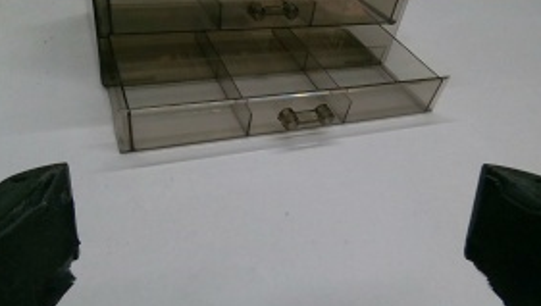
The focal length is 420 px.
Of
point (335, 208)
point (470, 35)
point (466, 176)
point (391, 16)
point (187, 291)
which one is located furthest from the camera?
point (470, 35)

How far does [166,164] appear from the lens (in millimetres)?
239

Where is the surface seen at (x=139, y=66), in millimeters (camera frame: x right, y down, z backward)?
(-96, -63, -305)

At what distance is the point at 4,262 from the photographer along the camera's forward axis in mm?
64

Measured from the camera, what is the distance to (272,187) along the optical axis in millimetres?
239

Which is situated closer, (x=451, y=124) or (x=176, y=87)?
(x=176, y=87)

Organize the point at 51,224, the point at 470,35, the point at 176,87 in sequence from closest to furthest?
the point at 51,224, the point at 176,87, the point at 470,35

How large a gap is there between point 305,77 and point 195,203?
15.6 centimetres

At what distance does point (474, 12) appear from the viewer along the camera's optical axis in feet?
1.714

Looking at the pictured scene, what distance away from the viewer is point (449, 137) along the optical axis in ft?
1.006

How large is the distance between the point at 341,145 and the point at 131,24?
156 mm

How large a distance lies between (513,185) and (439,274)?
14.2cm

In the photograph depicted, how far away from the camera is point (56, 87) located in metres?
0.279

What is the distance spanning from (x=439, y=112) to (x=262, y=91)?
0.452 feet

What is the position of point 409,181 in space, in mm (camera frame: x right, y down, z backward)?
(85, 18, -261)

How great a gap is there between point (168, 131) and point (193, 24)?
8.5 centimetres

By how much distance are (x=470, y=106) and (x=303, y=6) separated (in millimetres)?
157

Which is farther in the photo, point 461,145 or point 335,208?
point 461,145

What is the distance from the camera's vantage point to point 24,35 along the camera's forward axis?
12.81 inches

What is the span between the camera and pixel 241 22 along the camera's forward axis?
29.4cm

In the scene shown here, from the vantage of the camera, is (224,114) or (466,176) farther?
(466,176)

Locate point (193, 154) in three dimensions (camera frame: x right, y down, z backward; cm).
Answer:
(-4.6, 0.1, -24.9)

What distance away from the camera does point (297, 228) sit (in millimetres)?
218
